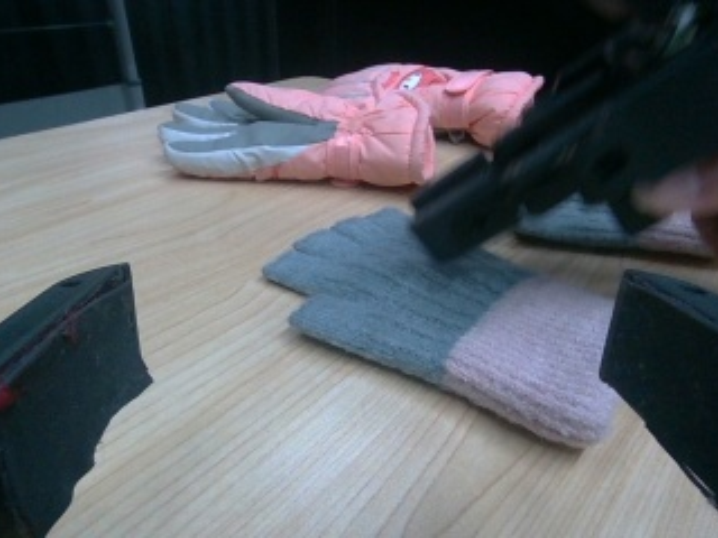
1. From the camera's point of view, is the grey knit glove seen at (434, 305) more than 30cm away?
Nope.
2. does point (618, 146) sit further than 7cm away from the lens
Yep.
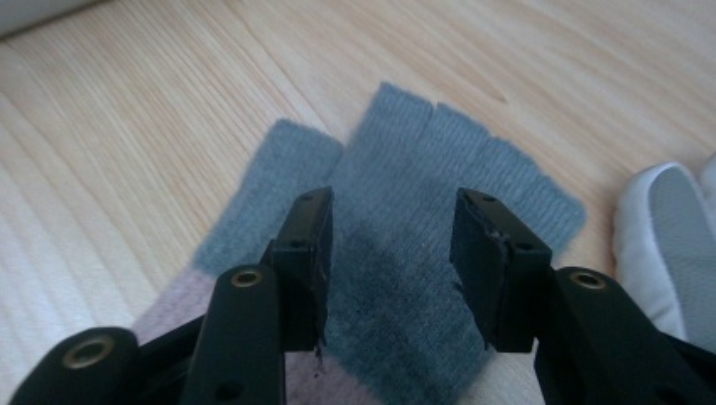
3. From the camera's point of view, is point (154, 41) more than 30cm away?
Nope.
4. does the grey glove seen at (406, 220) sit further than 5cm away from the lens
Yep.
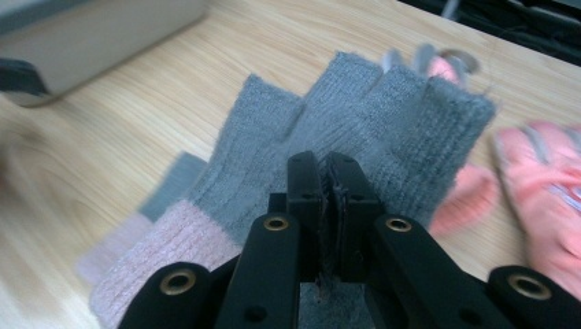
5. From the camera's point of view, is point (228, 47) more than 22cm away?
Yep.
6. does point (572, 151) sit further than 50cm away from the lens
Nope.
